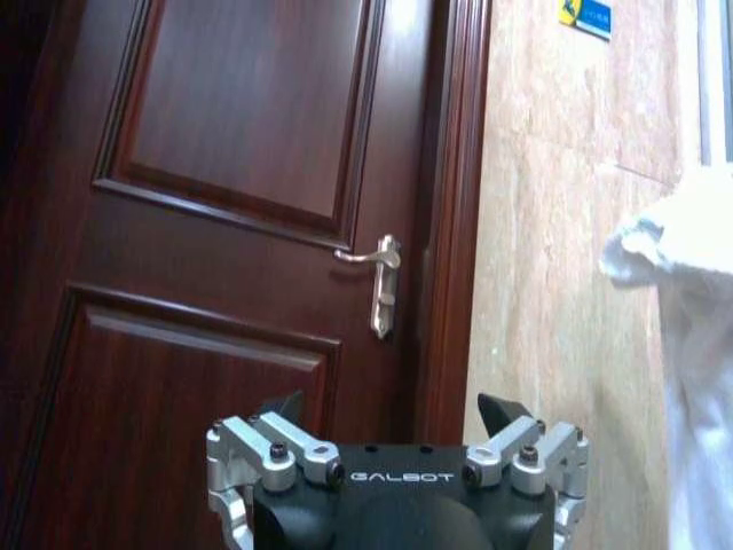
What's the distance to the surface at (285, 177) from the camera position? No need to be exact. Tell me briefly.
Answer: Around 68 cm.
What's the distance to the surface at (209, 232) from the camera position? No need to be exact. Tell me briefly.
Answer: Around 64 cm.
What's the distance to the surface at (525, 350) from the camera position? No need to be exact. Tell me briefly.
Answer: Around 61 cm.
What's the distance to the surface at (325, 245) from the camera position? No need to be exact. Tell me briefly.
Answer: Around 67 cm.
What's the distance to the surface at (403, 213) from the camera position? No need to be exact. Tell me briefly.
Answer: Around 71 cm.
